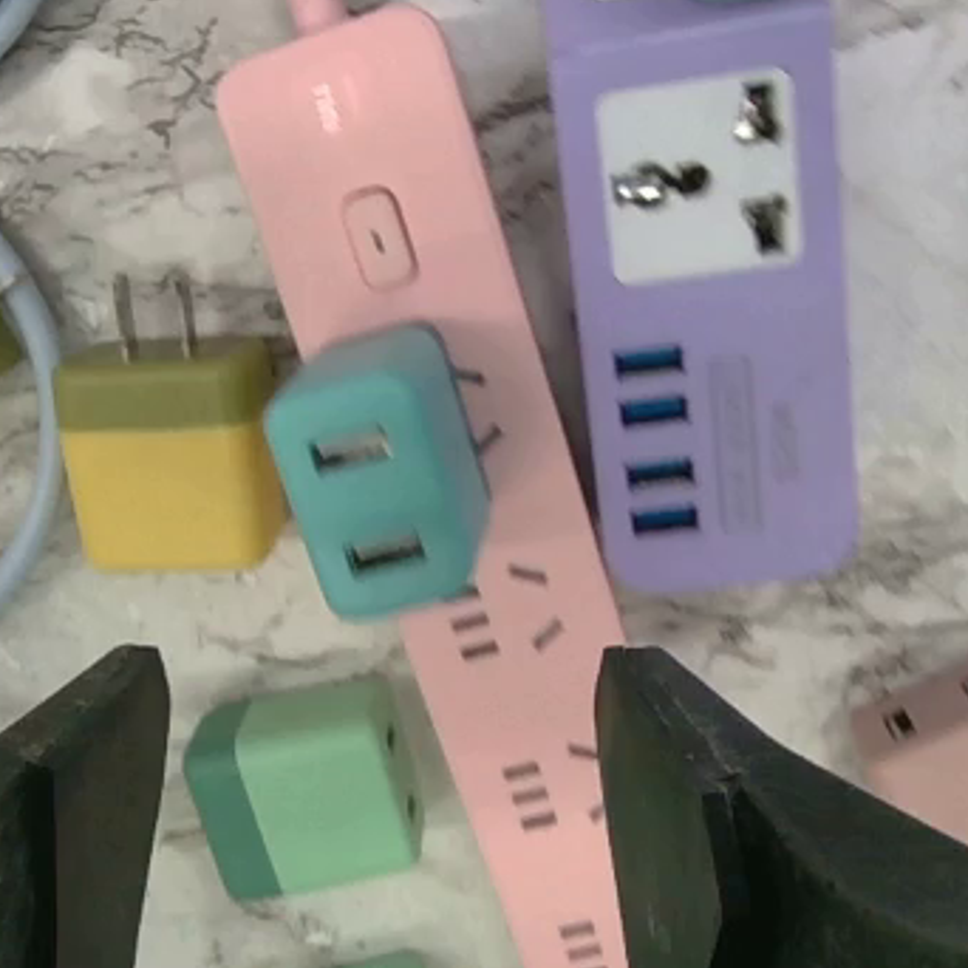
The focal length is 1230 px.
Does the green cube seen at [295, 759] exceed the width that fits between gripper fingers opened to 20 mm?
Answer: Yep.
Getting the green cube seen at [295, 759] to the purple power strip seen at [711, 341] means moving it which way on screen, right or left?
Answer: right
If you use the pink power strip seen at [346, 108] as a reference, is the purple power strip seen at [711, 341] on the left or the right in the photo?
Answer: right
